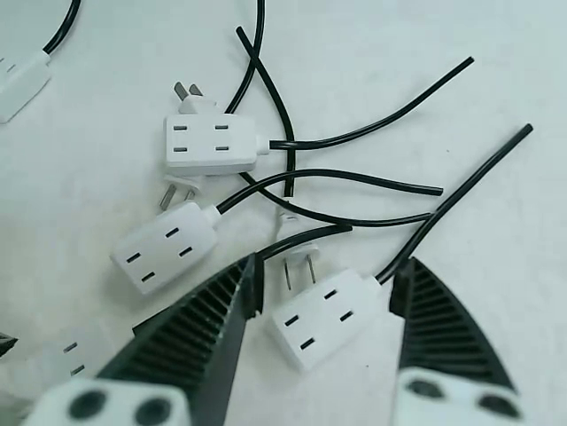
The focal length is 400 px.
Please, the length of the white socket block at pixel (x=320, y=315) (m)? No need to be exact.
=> 0.06 m
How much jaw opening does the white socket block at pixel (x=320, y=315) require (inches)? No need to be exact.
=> 1 in
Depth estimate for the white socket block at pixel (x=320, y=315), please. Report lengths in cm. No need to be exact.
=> 18 cm
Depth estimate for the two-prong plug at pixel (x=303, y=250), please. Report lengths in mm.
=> 205 mm
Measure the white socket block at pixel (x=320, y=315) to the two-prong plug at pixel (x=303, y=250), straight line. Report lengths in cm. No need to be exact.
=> 4 cm
